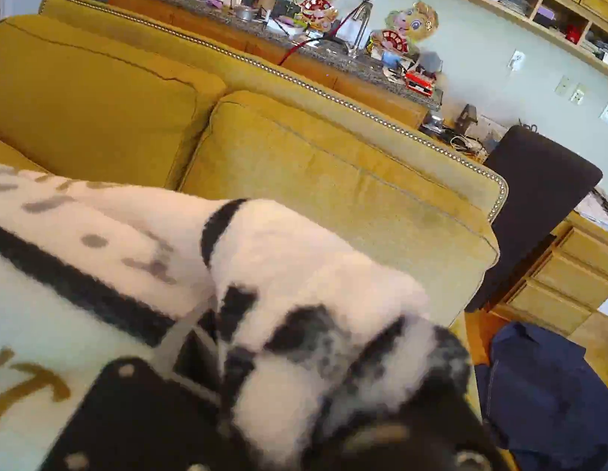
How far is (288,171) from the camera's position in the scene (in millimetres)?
689

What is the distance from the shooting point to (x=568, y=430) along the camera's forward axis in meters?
1.513

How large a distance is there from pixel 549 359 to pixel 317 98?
188.1 cm

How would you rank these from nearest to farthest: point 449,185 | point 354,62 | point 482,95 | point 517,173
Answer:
1. point 449,185
2. point 517,173
3. point 354,62
4. point 482,95

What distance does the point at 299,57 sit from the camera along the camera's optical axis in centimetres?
154.8

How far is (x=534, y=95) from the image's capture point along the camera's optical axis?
192.0cm

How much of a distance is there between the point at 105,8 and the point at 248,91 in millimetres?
499

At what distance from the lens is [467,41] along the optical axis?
1867mm

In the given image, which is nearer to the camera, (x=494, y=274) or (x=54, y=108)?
(x=54, y=108)

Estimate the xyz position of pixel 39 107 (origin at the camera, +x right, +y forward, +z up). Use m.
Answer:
(-0.582, 0.693, 0.276)

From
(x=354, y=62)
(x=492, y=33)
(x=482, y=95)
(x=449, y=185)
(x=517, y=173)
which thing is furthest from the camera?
(x=482, y=95)

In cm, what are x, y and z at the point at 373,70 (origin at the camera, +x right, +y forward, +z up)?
(33.2, 162.2, 75.9)

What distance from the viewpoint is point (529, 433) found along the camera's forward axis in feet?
4.775

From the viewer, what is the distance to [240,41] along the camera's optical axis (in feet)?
5.134

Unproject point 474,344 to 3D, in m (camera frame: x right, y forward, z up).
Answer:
(0.839, 1.796, -0.540)

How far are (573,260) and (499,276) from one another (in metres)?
0.407

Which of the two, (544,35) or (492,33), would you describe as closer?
(544,35)

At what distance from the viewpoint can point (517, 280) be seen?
6.235 ft

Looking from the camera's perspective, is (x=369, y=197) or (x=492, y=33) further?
(x=492, y=33)

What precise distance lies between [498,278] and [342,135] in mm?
1393

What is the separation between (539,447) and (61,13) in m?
2.319

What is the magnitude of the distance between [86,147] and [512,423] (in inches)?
71.96

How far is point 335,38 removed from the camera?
6.340ft
